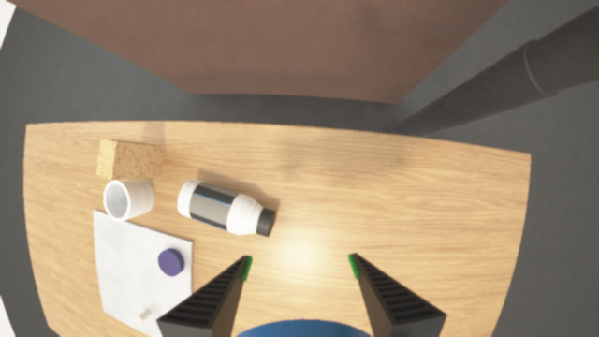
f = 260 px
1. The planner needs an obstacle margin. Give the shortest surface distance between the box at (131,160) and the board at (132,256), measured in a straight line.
7.4 cm
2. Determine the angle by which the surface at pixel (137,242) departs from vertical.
90 deg
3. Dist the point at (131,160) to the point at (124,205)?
9.1 cm
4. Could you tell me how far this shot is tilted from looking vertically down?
6 deg
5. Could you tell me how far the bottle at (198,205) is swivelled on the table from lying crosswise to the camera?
15 deg
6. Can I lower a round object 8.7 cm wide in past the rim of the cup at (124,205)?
Nope
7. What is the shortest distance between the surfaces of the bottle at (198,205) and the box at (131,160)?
5.9 cm
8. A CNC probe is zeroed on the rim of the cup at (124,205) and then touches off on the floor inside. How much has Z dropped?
4.9 cm
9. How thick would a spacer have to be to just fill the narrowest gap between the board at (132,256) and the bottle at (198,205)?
3.9 cm
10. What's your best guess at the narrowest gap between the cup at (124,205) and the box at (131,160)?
0.9 cm
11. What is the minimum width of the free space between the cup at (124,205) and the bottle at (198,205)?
6.2 cm
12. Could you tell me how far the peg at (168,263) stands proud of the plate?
1.2 cm
